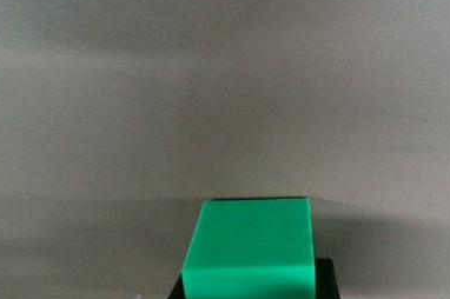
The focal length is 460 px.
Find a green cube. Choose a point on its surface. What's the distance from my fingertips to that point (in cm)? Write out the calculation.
Where the fingertips would meet: pixel (259, 283), depth ≈ 16.4 cm
Green cube: pixel (247, 271), depth ≈ 12.4 cm
Forward = object depth - fingertip depth = 12.4 - 16.4 = -4.0 cm
Right of the fingertips ≈ 0.0 cm
Down from the fingertips ≈ -1.8 cm
Total distance = √(forward² + right² + down²) = √((-4.0)² + 0.0² + (-1.8)²) = 4.4 cm
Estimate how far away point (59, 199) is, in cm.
15.5
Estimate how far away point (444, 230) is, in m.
0.155
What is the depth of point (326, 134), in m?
0.143
